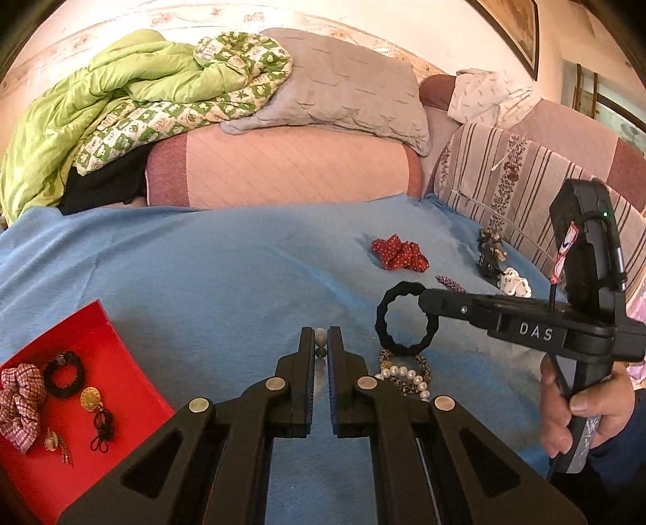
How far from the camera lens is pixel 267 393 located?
0.07 m

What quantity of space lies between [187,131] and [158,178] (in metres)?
0.12

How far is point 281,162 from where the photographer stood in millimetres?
531

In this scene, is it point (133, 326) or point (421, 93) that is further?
point (421, 93)

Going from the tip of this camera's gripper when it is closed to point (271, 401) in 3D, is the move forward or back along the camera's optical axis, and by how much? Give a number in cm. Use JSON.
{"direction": "back", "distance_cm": 6.0}

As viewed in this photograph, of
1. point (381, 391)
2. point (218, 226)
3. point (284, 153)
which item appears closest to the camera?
point (381, 391)

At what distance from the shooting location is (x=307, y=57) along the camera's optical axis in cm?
47.3

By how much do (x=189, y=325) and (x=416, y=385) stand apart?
0.24 metres

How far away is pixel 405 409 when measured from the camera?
0.06 m

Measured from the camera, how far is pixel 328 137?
1.889 feet

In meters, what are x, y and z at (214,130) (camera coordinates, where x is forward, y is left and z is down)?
(0.452, 0.238, -0.309)

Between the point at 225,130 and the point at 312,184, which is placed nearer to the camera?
the point at 225,130

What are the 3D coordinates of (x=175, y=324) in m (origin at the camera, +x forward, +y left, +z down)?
(0.234, 0.160, 0.060)

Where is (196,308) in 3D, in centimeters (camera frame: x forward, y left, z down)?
(26.0, 14.5, 4.5)

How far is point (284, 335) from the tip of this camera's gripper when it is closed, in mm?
136

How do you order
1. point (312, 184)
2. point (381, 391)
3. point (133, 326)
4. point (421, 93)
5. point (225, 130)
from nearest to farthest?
point (381, 391) < point (133, 326) < point (225, 130) < point (312, 184) < point (421, 93)

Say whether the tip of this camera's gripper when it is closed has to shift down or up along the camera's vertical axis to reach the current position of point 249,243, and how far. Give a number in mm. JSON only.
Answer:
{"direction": "up", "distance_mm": 77}

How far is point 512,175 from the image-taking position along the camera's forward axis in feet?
1.68

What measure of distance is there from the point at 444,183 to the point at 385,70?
0.44 meters

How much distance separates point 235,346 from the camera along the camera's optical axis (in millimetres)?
232

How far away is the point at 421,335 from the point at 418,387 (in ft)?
0.28

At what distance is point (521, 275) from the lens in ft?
1.47

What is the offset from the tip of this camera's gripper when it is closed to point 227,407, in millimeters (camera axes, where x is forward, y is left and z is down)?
(-62, 31, 11)

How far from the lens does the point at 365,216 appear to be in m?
0.56

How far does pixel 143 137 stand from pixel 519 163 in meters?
0.94

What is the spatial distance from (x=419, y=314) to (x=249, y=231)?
0.31 meters

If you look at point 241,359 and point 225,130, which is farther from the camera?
point 225,130
